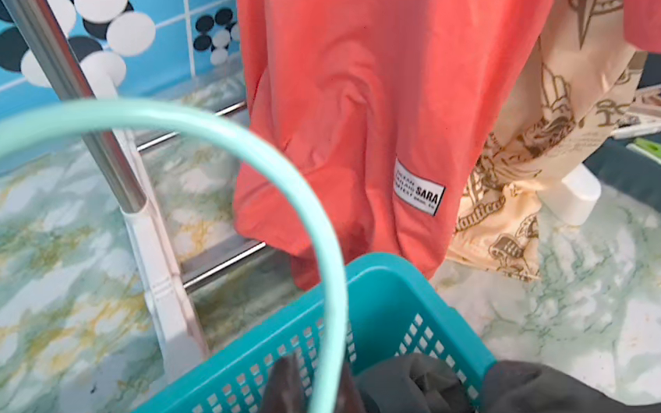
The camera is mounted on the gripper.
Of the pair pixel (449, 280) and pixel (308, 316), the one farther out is pixel (449, 280).
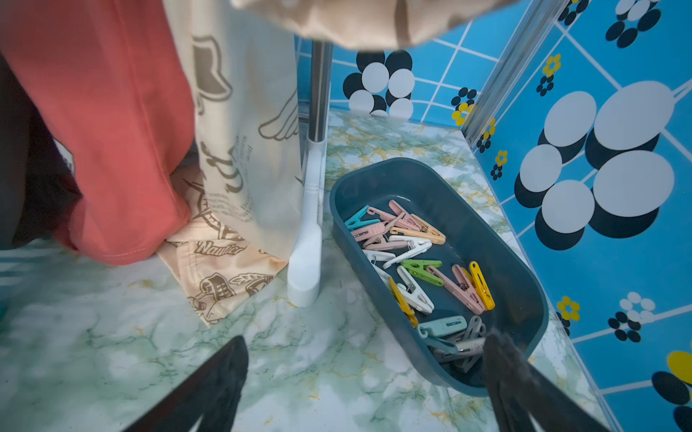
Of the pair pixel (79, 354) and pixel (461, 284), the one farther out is pixel (461, 284).
